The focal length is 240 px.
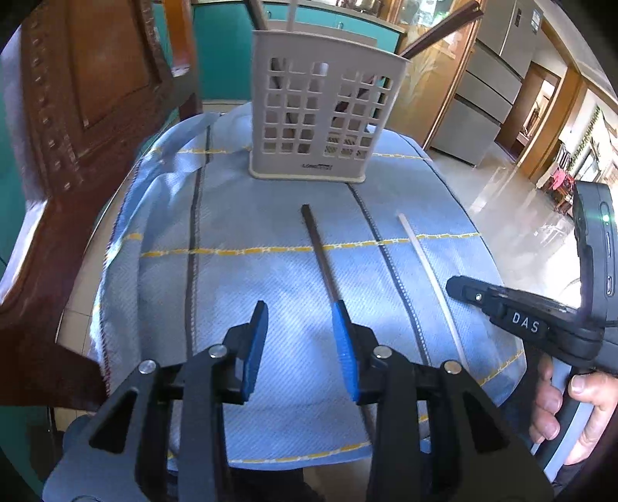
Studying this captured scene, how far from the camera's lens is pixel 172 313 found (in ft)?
0.457

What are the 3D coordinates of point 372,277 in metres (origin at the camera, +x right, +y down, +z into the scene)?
(0.060, 0.023, 0.187)

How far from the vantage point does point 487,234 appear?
3.562 ft

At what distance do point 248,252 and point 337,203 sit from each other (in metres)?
0.106

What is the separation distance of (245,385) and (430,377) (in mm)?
63

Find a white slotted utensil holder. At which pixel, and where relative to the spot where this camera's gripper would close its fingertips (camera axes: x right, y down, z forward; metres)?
[325,116], offset (0.024, -0.157, 0.063)

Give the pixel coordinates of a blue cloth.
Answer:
(270, 270)

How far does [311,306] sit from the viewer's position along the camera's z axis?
164 millimetres

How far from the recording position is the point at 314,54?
0.141 meters

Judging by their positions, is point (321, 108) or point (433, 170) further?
point (433, 170)

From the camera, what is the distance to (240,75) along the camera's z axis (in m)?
1.172

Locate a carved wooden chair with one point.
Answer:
(77,155)

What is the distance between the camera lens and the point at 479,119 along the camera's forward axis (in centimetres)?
118.7

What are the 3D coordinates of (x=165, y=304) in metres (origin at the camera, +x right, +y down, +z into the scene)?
(-0.091, 0.038, 0.141)

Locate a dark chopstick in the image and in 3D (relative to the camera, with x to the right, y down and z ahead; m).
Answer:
[321, 247], at (0.019, -0.001, 0.197)

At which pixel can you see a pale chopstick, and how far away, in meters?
(429,270), 0.199 meters

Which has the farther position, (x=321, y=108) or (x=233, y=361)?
(x=321, y=108)

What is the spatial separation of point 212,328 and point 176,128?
9.72 inches

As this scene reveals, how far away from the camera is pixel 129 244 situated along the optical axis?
0.440 ft

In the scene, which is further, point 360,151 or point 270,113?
point 360,151

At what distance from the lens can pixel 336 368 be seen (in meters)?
0.140

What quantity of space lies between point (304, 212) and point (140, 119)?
175 millimetres
